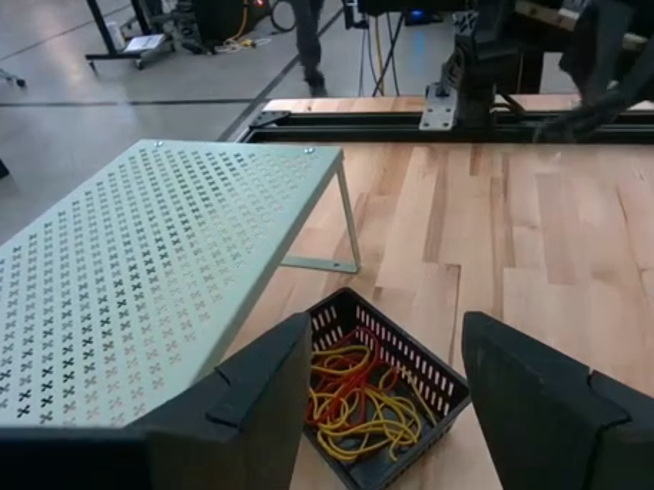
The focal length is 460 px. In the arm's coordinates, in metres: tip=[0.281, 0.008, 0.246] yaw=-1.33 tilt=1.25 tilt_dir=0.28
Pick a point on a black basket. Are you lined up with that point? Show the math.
Black basket: pixel (345, 313)
Spot straight below the gripper: below the image
Gap right in the image: about -0.041 m
Gap up in the image: about 0.224 m
Image right, in the arm's axes = (cos(yaw), sin(yaw)) = (cos(-1.33), sin(-1.33)) = (0.238, -0.971)
Image up, in the arm's axes = (-sin(yaw), cos(yaw)) = (0.971, 0.238)
Move = gap right * image right + gap up * image up = -0.041 * (0.238, -0.971) + 0.224 * (0.971, 0.238) = (0.208, 0.093) m
Goal = tip + move = (0.281, 0.008) + (0.208, 0.093) = (0.489, 0.101) m
Length of the move = sqrt(0.208^2 + 0.093^2) = 0.228 m
Lined up (within 0.02 m)? 0.228 >= 0.02, so no
